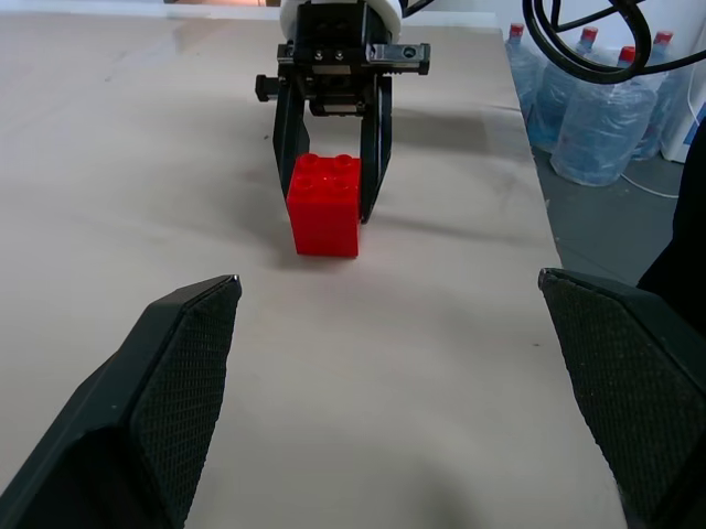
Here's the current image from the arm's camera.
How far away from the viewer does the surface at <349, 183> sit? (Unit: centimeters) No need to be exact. The depth is 20 cm.
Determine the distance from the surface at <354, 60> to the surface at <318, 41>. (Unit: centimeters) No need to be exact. It's about 2 cm.
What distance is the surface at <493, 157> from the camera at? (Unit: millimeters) Depth: 302 mm.
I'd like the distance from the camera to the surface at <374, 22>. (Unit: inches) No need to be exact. About 9 in from the camera.
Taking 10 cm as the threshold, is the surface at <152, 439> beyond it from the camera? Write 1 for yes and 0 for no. 0
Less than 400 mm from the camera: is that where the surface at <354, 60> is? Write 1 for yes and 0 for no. 1
